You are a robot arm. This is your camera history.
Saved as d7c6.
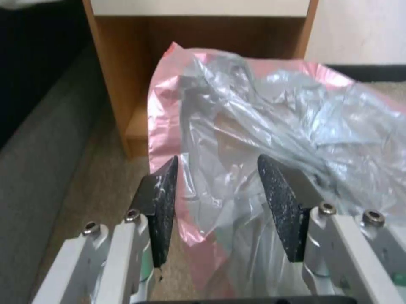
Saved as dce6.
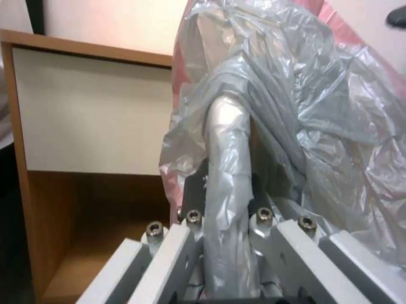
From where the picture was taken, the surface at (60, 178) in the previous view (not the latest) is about 0.468 m away.
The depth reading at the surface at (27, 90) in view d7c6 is 0.373 m.
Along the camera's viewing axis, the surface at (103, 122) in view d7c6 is 0.611 m out.
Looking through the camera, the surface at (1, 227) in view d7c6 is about 0.332 m away.
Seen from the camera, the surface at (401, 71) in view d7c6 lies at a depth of 0.732 m.
